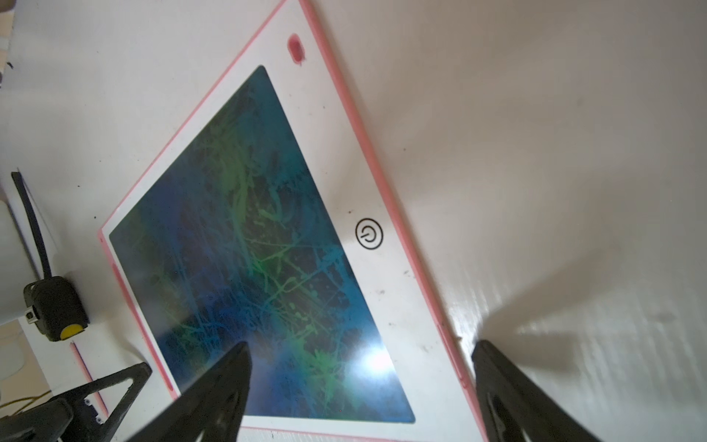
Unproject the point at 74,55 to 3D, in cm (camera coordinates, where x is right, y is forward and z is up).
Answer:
(-20.0, 17.5, 10.7)

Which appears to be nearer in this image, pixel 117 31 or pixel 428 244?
pixel 428 244

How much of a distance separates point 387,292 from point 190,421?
0.076 meters

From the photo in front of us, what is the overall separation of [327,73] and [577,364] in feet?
0.450

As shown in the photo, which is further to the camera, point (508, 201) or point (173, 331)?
point (173, 331)

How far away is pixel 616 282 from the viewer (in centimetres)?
7.7

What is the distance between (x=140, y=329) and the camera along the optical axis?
230 mm

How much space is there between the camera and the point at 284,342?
146mm

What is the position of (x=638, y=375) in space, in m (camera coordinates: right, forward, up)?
(0.092, 0.080, -0.048)

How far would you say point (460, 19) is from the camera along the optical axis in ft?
0.259

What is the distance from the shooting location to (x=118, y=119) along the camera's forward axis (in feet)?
0.558

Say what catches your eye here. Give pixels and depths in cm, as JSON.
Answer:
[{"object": "thin pink stylus", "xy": [85, 373], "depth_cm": 33.7}]

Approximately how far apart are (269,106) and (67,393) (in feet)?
1.224

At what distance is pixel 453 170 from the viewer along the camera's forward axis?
90mm

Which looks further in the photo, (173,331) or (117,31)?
(173,331)

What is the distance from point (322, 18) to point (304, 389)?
0.177 metres

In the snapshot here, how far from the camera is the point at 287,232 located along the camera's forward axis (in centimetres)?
12.8

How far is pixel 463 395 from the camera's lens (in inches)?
4.20
